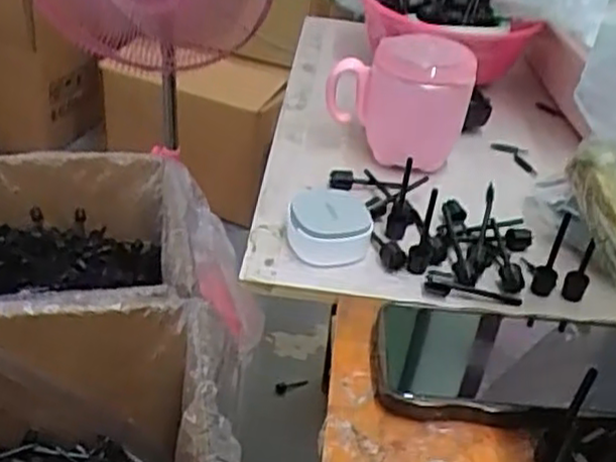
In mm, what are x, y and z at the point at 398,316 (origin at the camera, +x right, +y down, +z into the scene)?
(65, 61, 523)

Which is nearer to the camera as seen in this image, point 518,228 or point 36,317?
point 518,228

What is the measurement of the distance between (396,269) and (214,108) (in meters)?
1.143

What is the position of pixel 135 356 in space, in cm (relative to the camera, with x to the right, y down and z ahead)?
(-19.5, 14.2, 83.8)

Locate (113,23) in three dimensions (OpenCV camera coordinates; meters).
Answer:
(-0.274, -0.292, 1.041)

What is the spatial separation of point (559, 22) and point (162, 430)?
0.644 metres

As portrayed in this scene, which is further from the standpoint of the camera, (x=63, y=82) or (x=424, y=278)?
(x=63, y=82)

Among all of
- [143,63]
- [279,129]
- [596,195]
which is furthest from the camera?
[143,63]

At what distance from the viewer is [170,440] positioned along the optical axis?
923 millimetres

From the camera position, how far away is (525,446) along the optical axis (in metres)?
0.372

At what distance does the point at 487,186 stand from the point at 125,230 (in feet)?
2.329

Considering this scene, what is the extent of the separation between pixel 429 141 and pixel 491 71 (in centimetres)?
12.7

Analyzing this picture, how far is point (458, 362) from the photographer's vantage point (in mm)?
553

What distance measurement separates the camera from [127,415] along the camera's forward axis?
0.889 m

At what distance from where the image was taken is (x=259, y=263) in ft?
1.583

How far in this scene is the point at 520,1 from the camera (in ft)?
2.107

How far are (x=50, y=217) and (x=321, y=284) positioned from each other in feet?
2.463

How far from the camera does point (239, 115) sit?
1516 mm

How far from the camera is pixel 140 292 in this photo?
2.761 ft

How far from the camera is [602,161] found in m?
0.343

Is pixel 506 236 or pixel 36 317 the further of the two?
pixel 36 317

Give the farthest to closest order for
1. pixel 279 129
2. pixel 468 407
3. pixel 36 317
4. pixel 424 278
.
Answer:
pixel 36 317 → pixel 279 129 → pixel 424 278 → pixel 468 407

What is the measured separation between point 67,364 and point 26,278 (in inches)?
8.33
